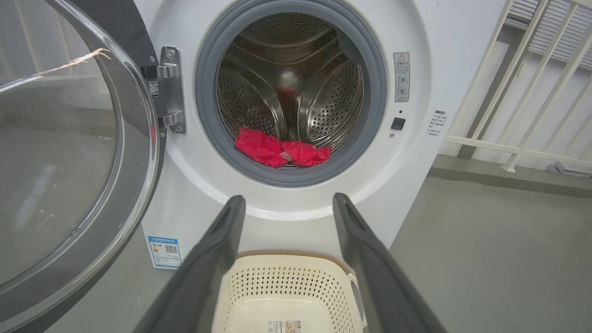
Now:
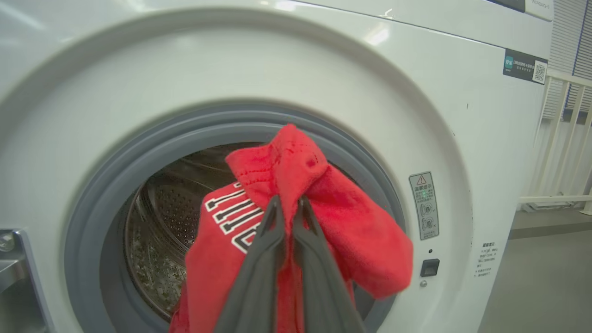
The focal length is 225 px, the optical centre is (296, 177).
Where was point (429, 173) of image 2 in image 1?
[407, 53]
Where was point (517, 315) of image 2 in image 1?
[492, 235]
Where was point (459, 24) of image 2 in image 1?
out of view
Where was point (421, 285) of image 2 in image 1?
[390, 135]
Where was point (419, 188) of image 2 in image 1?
[399, 63]
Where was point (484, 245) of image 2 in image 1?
[436, 111]
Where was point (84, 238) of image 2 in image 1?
[208, 59]
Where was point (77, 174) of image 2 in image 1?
[209, 21]
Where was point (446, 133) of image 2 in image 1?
[419, 23]
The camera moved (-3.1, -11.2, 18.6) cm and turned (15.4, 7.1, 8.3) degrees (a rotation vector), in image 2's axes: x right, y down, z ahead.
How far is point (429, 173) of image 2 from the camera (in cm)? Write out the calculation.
Same point in image 1: (407, 53)
Lens distortion: small
With the camera's turn undone = (407, 53) rotated by (-15.4, -7.1, -8.3) degrees = (353, 116)
Disparity in x = 353 - 429 = -76 px
Pixels from centre = 353 - 296 = 57 px
Depth = (focal length * move right - pixels from centre * move ahead) / disparity = (225 * (-3.1) - 57 * 18.6) / (-76) = (-697.5 - 1060.2) / (-76) = -1757.7 / (-76) = 23.1 cm
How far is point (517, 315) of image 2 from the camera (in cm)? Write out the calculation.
Same point in image 1: (492, 235)
Lens distortion: too large to triangulate
Depth ~ 76.8 cm
